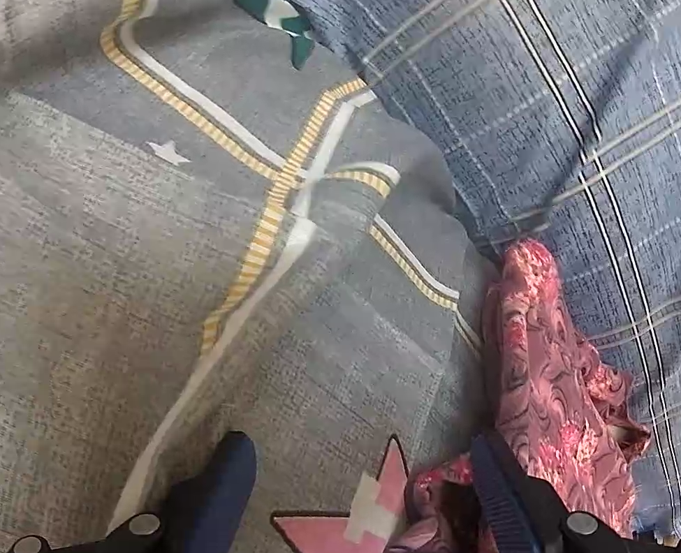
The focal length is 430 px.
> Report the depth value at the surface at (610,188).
240mm, roughly.
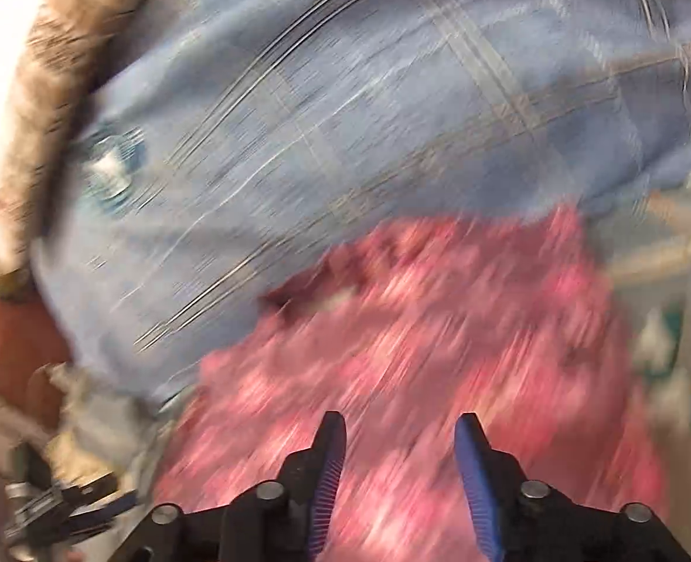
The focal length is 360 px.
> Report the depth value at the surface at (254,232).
336mm, roughly.
